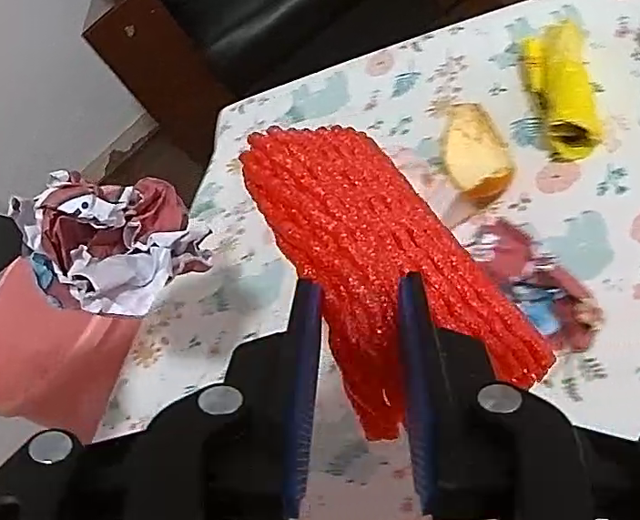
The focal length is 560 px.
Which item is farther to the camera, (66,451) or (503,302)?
(503,302)

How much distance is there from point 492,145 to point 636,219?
94mm

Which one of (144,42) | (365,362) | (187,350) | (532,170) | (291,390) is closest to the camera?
(291,390)

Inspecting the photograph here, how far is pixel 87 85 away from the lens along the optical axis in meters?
1.815

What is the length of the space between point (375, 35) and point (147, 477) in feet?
4.417

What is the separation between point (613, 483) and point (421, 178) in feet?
0.864

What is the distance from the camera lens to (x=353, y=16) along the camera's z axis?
122.3 centimetres

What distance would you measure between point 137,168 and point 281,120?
159.5cm

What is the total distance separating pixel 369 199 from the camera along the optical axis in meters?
0.141

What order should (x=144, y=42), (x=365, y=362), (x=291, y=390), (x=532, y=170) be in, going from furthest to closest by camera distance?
(x=144, y=42), (x=532, y=170), (x=365, y=362), (x=291, y=390)

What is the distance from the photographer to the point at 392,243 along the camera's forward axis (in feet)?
0.441

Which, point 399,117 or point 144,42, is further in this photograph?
point 144,42

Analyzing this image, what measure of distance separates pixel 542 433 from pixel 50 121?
2098 mm

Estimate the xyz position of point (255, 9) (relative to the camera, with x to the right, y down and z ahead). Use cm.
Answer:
(-15.3, -55.8, 117.0)

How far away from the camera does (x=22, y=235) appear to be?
0.193 m

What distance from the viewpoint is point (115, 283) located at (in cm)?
18.7

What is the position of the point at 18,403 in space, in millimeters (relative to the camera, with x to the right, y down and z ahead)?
(-213, 112, 352)

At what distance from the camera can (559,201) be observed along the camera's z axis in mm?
253

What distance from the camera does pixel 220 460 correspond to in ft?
0.253

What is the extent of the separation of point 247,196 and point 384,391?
30.4cm

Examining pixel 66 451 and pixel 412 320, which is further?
pixel 412 320

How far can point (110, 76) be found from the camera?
1830mm

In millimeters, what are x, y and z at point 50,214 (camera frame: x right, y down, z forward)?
(-99, -13, 189)
